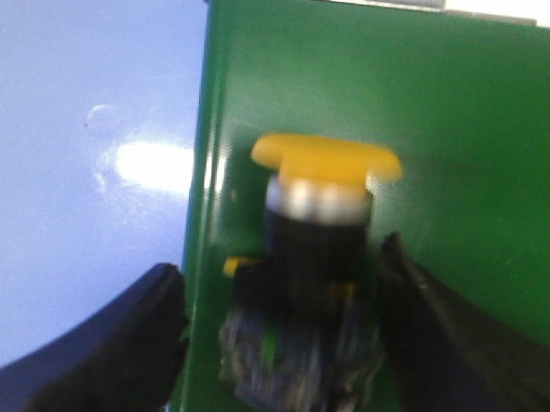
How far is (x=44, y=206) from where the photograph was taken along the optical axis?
8.69 inches

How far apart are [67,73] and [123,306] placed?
0.161 metres

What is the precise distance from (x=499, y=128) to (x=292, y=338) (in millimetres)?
102

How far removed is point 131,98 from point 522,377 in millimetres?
197

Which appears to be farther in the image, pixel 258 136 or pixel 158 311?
pixel 258 136

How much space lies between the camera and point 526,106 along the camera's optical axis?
0.155 metres

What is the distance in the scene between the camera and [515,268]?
0.158 meters

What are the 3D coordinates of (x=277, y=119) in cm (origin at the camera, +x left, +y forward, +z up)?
(-0.1, 15.4, 3.0)

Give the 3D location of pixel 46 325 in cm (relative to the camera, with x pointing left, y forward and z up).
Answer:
(10.9, 22.4, -5.7)

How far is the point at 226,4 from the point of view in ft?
0.502

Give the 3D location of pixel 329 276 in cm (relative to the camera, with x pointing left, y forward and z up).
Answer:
(-1.4, 11.4, -1.7)

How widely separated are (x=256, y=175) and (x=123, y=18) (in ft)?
0.389

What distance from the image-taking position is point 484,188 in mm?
156

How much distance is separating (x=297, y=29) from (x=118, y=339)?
0.113 meters

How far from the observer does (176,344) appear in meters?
0.118

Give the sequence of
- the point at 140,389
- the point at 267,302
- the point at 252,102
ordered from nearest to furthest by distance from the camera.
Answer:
the point at 140,389, the point at 267,302, the point at 252,102

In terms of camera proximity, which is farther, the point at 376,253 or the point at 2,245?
the point at 2,245

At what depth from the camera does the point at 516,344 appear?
0.078 meters

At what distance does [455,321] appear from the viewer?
0.087 m

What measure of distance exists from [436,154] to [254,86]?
0.067 m

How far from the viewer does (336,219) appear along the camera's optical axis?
11.0cm

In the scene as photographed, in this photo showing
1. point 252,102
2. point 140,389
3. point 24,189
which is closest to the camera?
point 140,389
